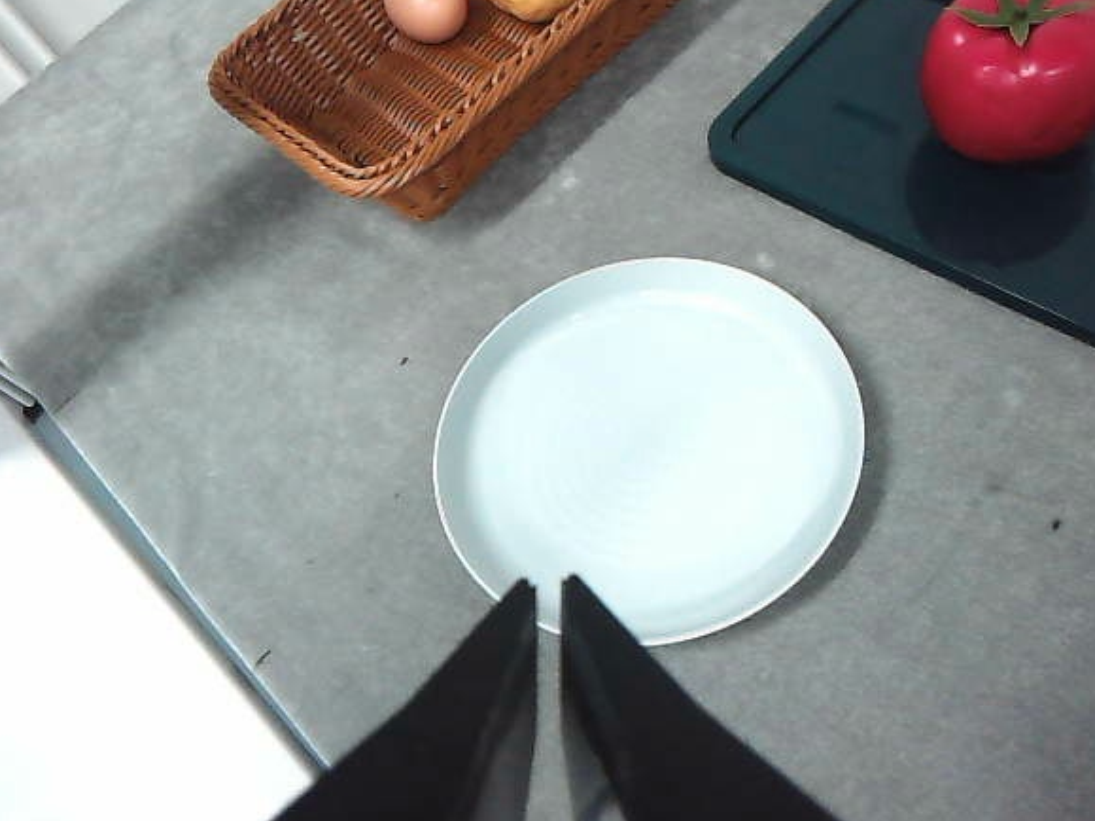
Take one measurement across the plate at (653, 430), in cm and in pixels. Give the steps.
Physical size ≈ 18.5 cm
Edge pixels: (440, 419), (858, 478)
Apparent size = sqrt((858 - 440)^2 + (478 - 419)^2) = 422 px
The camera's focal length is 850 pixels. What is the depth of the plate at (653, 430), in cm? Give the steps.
Depth = focal length * physical size / apparent size = 850 * 18.5 / 422 = 37.3 cm
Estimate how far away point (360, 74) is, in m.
0.563
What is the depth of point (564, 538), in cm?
36.8
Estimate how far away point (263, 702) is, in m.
0.380
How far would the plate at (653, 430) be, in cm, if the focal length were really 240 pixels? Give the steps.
Depth = focal length * physical size / apparent size = 240 * 18.5 / 422 = 10.5 cm
